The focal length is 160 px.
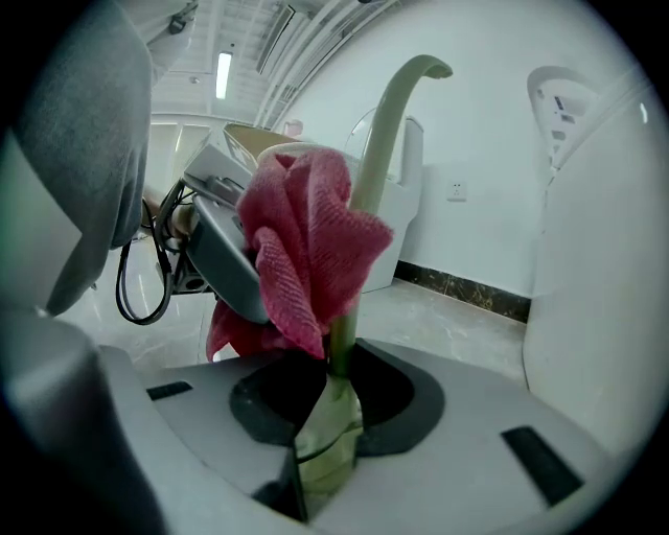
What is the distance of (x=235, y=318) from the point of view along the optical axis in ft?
0.326

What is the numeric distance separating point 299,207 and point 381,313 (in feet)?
1.403

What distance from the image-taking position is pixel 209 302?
356 millimetres

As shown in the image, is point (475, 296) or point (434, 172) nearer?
point (475, 296)

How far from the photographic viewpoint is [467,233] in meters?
0.530

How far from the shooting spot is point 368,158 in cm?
5.6

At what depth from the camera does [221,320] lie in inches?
3.98

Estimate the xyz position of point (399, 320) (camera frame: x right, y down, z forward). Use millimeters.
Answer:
(175, 162, 405)

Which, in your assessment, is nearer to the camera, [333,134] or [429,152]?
[429,152]

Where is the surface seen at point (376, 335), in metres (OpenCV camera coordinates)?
(0.091, 0.169, 0.334)

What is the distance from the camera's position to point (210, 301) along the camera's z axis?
0.362 m

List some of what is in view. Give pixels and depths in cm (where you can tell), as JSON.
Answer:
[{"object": "handle", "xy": [382, 136], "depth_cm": 5.3}, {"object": "cloth", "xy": [308, 250]}]

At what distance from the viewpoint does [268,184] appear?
7.3 cm

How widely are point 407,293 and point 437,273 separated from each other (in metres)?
0.185

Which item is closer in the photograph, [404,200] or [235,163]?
[235,163]

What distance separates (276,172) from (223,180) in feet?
0.313

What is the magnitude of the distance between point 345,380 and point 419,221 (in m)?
0.788

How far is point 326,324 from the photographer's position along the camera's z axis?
0.070 m
